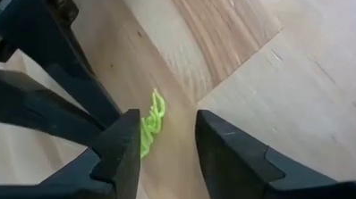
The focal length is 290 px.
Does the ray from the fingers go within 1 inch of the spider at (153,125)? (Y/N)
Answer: Y
